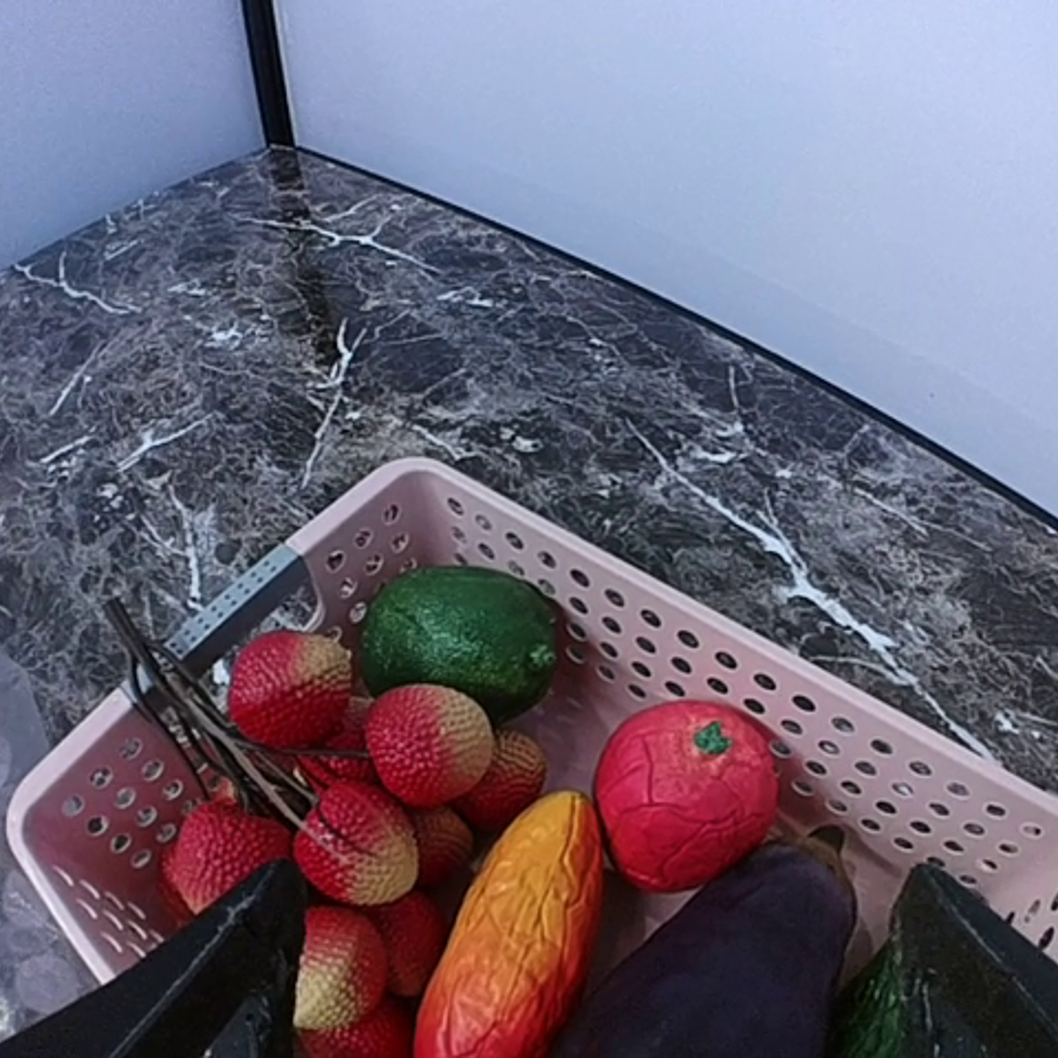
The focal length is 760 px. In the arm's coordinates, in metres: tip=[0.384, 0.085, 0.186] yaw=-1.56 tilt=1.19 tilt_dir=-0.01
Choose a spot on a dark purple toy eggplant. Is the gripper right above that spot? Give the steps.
Dark purple toy eggplant: pixel (735, 975)
Going straight down, the gripper lands at: (583, 1010)
Gap right in the image ~ 0.041 m
Gap up in the image ~ 0.009 m
Image right, in the arm's axes = (cos(yaw), sin(yaw)) = (cos(-1.56), sin(-1.56)) = (0.011, -1.000)
Image up, in the arm's axes = (-sin(yaw), cos(yaw)) = (1.000, 0.011)
Move = gap right * image right + gap up * image up = 0.041 * (0.011, -1.000) + 0.009 * (1.000, 0.011) = (0.009, -0.041) m
New position = tip + move = (0.384, 0.085) + (0.009, -0.041) = (0.393, 0.044) m
Distance to move = sqrt(0.009**2 + (-0.041)**2) = 0.042 m
Lined up (within 0.02 m)? 0.042 >= 0.02, so no
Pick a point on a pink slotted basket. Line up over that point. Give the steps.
Pink slotted basket: pixel (98, 810)
Going straight down, the gripper lands at: (583, 1010)
Gap right in the image ~ -0.164 m
Gap up in the image ~ 0.044 m
Image right, in the arm's axes = (cos(yaw), sin(yaw)) = (cos(-1.56), sin(-1.56)) = (0.011, -1.000)
Image up, in the arm's axes = (-sin(yaw), cos(yaw)) = (1.000, 0.011)
Move = gap right * image right + gap up * image up = -0.164 * (0.011, -1.000) + 0.044 * (1.000, 0.011) = (0.042, 0.164) m
New position = tip + move = (0.384, 0.085) + (0.042, 0.164) = (0.426, 0.249) m
Distance to move = sqrt(0.042**2 + 0.164**2) = 0.169 m
Lined up to begin with (within 0.02 m)? 0.169 >= 0.02, so no
